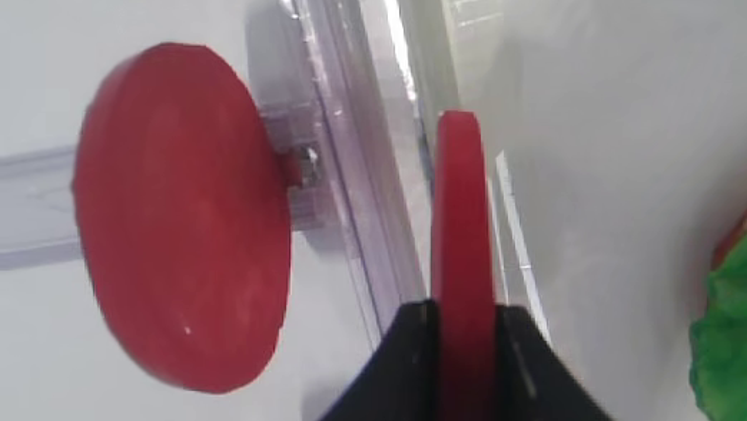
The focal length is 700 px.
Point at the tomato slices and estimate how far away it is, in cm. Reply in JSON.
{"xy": [181, 236], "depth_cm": 14.4}
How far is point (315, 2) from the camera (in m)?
0.191
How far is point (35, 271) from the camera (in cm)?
22.8
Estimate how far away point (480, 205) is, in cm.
11.4
